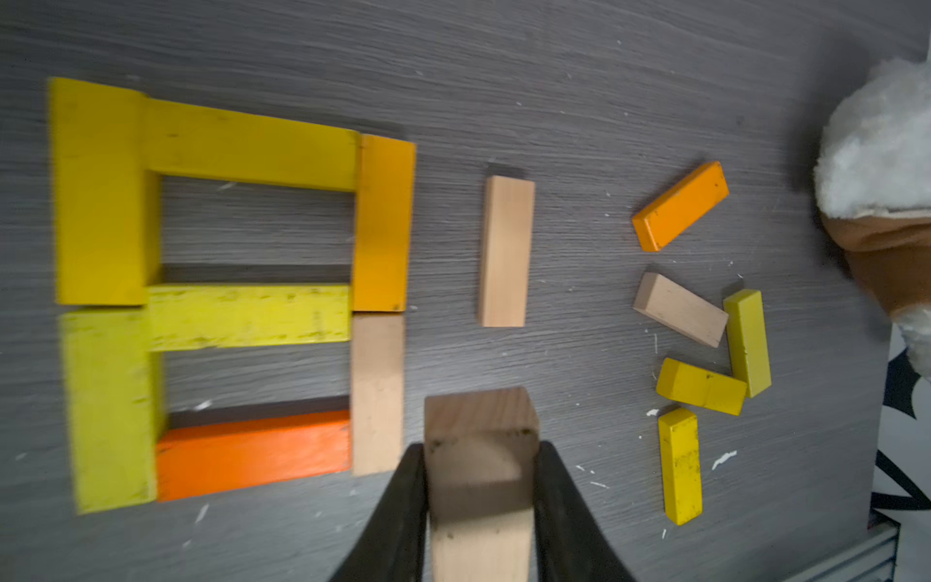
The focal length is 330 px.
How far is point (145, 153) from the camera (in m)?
0.15
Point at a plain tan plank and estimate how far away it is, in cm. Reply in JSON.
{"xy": [509, 195], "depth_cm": 20.6}
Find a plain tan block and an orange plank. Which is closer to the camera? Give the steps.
Plain tan block: at (664, 301), depth: about 25.8 cm
Orange plank: at (231, 455), depth: about 16.9 cm
Comparison: 16.9 < 25.8
Closer: orange plank
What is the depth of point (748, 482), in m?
0.34
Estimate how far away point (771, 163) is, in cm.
30.8
